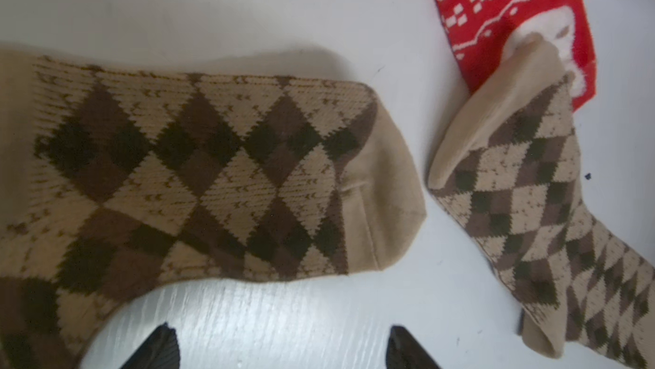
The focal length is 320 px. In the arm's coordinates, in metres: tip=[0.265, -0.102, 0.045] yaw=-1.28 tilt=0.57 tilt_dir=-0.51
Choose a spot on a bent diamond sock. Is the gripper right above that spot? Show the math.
Bent diamond sock: at (595, 297)
Going straight down, the gripper lands at: (246, 290)
Error right in the picture ≈ 0.258 m
Error up in the picture ≈ -0.052 m
Picture right, in the arm's axes = (cos(yaw), sin(yaw)) = (cos(-1.28), sin(-1.28)) = (0.287, -0.958)
Picture up, in the arm's axes = (-sin(yaw), cos(yaw)) = (0.958, 0.287)
Move = error right * picture right + error up * picture up = 0.258 * (0.287, -0.958) + (-0.052) * (0.958, 0.287) = (0.024, -0.262) m
Goal = tip + move = (0.265, -0.102) + (0.024, -0.262) = (0.289, -0.364) m
Distance to move = sqrt(0.024^2 + (-0.262)^2) = 0.263 m
Lined up (within 0.02 m)? 0.263 >= 0.02, so no
